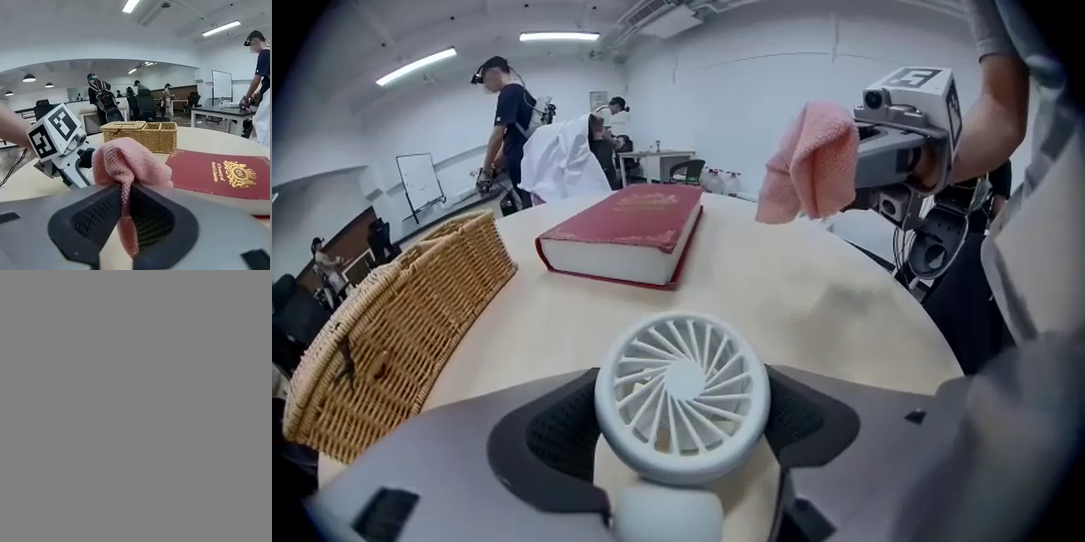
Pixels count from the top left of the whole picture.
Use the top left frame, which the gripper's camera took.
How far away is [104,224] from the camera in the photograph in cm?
8.4

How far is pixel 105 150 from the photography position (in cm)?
11.0

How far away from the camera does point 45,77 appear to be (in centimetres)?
362.0

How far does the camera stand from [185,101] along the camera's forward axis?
4.95 meters

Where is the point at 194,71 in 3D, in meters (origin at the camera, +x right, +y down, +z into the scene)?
(2.727, -2.813, 4.654)

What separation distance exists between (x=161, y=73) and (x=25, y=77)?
229.96 inches

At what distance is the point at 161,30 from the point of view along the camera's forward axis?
10.521 feet

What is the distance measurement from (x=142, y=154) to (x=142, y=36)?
4345 millimetres

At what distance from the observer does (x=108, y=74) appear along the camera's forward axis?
4635mm

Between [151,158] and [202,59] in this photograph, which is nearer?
[151,158]

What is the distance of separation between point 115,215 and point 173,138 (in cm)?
36.3

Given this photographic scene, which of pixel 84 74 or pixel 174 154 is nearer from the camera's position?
pixel 174 154

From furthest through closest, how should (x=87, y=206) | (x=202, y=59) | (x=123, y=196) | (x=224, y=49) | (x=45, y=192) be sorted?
1. (x=202, y=59)
2. (x=224, y=49)
3. (x=45, y=192)
4. (x=123, y=196)
5. (x=87, y=206)

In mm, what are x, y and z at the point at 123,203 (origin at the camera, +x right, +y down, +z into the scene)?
(-10, 65, 105)

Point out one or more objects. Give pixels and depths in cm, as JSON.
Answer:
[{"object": "cloth", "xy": [130, 158], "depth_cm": 10.5}]

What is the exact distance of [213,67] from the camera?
379.5 centimetres

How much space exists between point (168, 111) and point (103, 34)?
3958 millimetres

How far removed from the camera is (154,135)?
17.12 inches
